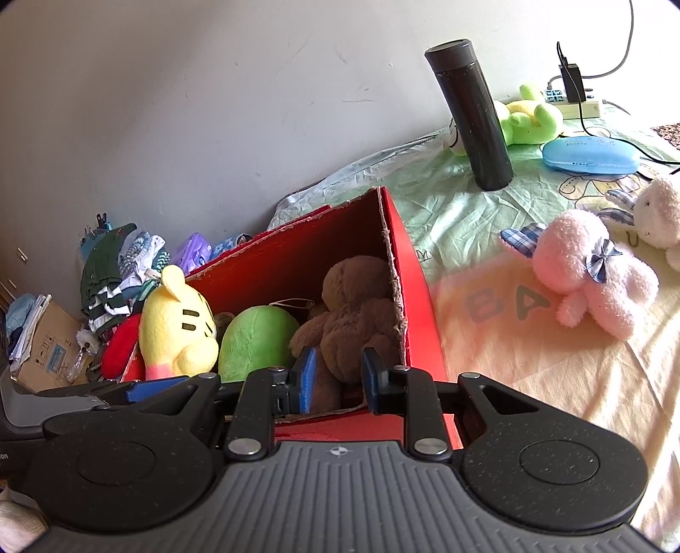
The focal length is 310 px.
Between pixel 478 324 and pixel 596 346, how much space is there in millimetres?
118

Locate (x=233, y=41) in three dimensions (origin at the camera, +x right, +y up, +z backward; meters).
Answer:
(-0.218, 0.477, -0.489)

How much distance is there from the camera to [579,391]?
7.31 inches

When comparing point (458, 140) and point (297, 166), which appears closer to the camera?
point (458, 140)

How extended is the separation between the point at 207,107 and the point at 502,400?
0.747 meters

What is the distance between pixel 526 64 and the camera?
456 mm

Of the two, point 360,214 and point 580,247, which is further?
point 360,214

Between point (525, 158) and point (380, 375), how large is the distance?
46.1 centimetres

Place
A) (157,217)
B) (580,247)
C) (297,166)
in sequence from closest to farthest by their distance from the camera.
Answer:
(580,247)
(297,166)
(157,217)

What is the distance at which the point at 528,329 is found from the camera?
24.9cm

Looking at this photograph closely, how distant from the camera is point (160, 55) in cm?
49.4

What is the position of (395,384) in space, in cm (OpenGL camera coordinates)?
(1.8, -3.5, -9.9)

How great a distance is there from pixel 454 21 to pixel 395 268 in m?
0.571

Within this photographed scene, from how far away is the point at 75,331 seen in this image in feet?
3.034

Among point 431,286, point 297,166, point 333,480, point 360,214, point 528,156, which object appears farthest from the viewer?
point 297,166

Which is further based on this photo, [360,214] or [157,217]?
[157,217]

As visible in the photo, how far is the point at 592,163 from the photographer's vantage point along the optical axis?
30.4 cm

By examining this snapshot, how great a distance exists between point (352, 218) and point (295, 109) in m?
0.444

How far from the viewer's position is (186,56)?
50.4cm

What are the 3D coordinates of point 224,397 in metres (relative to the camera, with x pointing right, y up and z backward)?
(-0.034, -0.036, -0.085)

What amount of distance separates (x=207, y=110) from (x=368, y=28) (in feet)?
1.278

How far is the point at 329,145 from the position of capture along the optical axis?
65.1cm

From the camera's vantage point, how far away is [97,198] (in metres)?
0.774
